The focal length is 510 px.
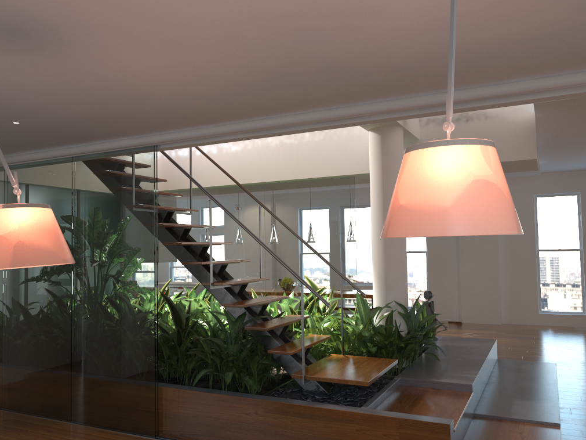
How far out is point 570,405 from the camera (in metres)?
4.59

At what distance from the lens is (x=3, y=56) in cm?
235

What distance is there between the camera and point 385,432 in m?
3.24

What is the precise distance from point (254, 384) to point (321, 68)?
90.7 inches

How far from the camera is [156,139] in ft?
12.9

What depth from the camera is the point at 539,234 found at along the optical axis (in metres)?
9.32

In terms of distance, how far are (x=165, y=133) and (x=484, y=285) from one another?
24.2 ft

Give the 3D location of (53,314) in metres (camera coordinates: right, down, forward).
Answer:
(-2.10, 0.83, 4.52)

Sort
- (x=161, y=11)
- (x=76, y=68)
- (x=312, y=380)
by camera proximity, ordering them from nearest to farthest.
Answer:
(x=161, y=11) < (x=76, y=68) < (x=312, y=380)

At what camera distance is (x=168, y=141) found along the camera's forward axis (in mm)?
3937

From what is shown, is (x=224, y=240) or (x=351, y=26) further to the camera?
(x=224, y=240)

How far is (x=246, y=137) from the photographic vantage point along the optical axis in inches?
150

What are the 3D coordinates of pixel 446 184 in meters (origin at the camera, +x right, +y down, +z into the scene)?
(0.36, -0.08, 1.22)

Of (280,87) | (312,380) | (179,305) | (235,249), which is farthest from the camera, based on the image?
(235,249)

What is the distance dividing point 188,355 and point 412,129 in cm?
308

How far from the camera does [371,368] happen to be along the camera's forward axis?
388cm

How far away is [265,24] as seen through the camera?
2.07m

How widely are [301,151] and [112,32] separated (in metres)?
4.07

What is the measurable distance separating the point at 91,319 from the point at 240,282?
4.26 ft

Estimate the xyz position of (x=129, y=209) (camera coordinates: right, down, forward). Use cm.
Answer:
(-133, -8, 418)

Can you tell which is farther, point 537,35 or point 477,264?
point 477,264

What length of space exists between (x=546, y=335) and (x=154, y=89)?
298 inches

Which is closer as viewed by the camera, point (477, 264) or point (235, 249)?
point (235, 249)
